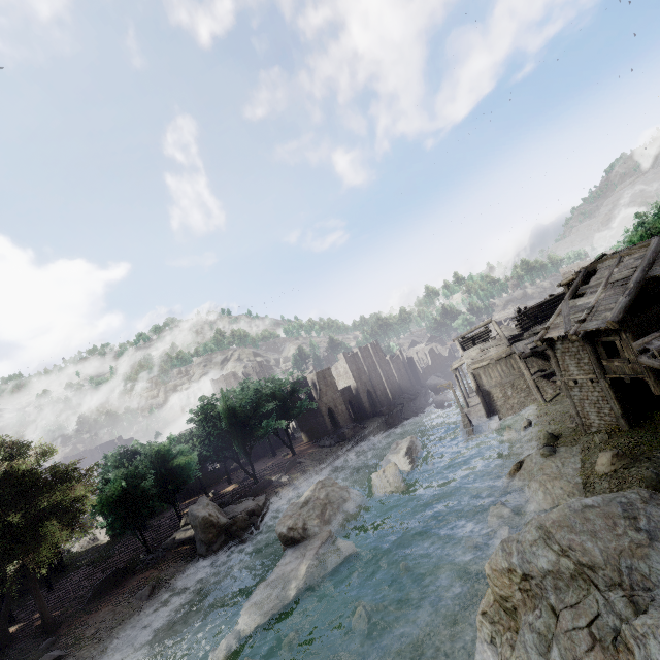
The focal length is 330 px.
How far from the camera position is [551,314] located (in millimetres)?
39125

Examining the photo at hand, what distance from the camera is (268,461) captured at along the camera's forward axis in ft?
162

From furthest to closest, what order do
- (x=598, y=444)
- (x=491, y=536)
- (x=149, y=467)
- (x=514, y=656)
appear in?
(x=149, y=467) → (x=598, y=444) → (x=491, y=536) → (x=514, y=656)

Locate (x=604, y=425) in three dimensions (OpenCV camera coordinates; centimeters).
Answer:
(1584, 550, 1902)

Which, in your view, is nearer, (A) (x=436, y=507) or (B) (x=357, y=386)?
(A) (x=436, y=507)

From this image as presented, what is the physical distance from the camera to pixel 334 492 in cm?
2664

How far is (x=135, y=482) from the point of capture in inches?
1066

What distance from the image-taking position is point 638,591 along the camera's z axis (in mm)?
7559

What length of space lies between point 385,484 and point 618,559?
22112 millimetres

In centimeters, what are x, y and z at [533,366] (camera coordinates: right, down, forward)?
(2085, 375, 3378)

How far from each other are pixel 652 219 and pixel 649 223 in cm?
54

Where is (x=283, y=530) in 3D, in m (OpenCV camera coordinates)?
(-3.14, 13.44, 22.11)

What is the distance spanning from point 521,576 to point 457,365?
3326cm

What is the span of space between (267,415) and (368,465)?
16.3 metres

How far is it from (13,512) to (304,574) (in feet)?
55.7

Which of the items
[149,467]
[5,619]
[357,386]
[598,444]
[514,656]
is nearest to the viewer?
[514,656]

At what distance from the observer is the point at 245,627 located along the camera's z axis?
53.4ft

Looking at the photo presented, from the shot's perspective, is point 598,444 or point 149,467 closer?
point 598,444

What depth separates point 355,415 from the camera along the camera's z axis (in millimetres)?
61125

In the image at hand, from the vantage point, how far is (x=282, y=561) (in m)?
20.7

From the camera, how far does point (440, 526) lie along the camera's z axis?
19969 millimetres

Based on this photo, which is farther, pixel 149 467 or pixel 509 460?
pixel 149 467

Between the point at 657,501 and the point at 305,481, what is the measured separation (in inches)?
1293
